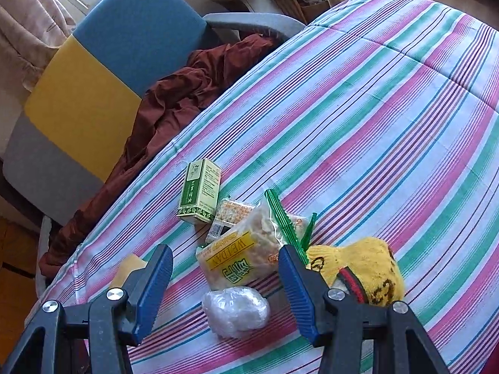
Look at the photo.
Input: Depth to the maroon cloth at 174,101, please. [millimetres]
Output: 510
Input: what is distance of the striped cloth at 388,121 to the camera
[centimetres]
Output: 18.4
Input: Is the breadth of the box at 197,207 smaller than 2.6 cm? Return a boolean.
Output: false
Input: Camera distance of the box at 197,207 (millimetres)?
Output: 241
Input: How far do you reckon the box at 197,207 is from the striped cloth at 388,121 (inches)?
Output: 8.6
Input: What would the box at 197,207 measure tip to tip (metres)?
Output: 0.075
